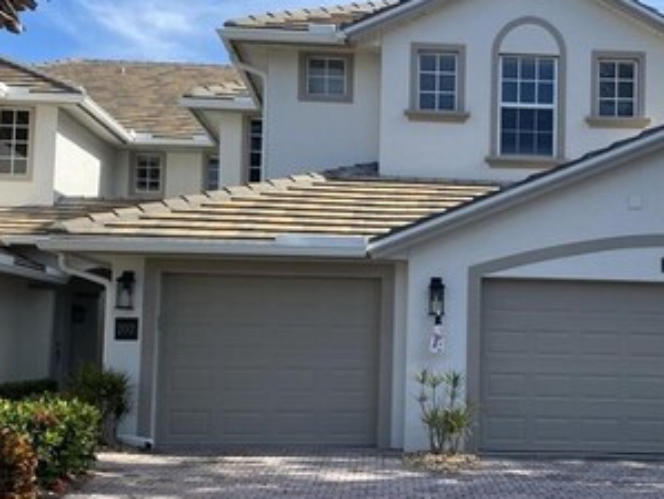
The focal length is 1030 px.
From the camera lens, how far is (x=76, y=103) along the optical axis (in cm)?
1992

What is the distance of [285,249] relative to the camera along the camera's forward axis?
1356 cm

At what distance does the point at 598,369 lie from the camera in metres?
13.1

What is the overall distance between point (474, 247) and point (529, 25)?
522 centimetres

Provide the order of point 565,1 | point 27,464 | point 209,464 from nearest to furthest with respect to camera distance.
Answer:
point 27,464, point 209,464, point 565,1

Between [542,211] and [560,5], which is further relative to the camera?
[560,5]

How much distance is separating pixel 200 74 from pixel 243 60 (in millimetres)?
8837

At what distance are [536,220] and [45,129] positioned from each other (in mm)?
10679

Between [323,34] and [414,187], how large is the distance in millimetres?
3190

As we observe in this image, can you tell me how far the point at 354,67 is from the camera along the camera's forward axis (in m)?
17.9

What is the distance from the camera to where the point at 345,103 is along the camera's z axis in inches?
702

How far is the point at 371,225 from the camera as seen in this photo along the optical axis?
14193 millimetres

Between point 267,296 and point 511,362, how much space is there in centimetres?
341

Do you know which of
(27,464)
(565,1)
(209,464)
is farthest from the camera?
(565,1)

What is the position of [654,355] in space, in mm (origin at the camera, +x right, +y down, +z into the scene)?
(4211, 1394, 13063)

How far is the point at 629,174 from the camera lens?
13232 millimetres

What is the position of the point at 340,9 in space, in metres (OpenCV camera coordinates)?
(0.19, -4.41, 19.26)

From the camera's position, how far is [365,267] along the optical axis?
13927 mm

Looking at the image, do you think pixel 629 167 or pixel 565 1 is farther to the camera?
pixel 565 1

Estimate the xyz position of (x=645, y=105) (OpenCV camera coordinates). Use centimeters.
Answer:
(517, -240, 1663)

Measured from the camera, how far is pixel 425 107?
16957mm

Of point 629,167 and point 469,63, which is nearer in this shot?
point 629,167

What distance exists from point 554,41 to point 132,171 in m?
11.2
